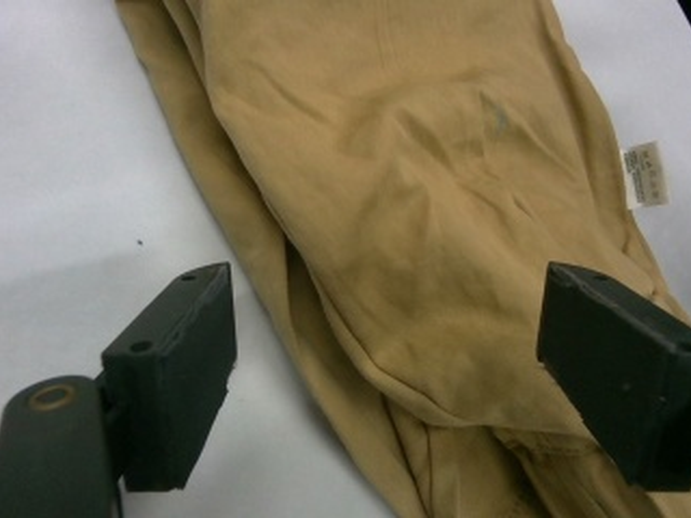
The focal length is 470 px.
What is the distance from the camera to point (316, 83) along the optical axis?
11.2 cm

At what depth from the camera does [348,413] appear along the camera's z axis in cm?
12.7

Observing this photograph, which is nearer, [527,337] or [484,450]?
[527,337]

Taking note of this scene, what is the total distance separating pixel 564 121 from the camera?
0.181 metres

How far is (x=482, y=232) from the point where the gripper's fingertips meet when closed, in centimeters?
3.0

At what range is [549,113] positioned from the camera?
0.583 ft

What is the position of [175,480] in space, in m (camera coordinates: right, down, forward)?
(-0.023, 0.031, 0.065)

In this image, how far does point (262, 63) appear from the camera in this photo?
0.117m

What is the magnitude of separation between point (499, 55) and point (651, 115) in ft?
0.573

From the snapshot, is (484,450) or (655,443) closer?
(655,443)

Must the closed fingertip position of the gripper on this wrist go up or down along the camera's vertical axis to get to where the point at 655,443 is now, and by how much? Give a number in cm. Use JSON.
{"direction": "down", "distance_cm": 1.9}

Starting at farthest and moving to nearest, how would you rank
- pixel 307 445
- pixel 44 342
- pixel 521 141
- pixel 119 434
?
pixel 521 141, pixel 307 445, pixel 44 342, pixel 119 434

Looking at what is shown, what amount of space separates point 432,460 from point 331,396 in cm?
3.5

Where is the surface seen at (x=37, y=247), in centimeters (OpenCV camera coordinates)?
(-6.8, -0.3, 10.3)

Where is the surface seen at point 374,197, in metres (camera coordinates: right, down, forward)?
(0.007, -0.014, 0.106)

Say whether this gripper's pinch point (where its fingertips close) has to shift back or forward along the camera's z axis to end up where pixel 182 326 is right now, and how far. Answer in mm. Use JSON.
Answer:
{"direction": "back", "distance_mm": 45}

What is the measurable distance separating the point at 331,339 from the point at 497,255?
4.9 centimetres

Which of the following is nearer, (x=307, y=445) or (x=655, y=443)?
(x=655, y=443)

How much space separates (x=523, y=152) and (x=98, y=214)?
13.6 centimetres

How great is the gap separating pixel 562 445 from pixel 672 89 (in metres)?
0.319

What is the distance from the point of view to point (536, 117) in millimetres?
172

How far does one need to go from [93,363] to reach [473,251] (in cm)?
9.0

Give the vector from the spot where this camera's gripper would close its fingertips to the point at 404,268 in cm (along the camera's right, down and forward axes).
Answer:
(0.4, -0.5, 0.5)

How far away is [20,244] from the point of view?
10.1 cm

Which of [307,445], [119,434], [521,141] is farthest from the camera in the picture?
[521,141]

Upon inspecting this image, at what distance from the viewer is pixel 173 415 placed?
6.4cm

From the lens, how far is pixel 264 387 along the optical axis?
0.394 feet
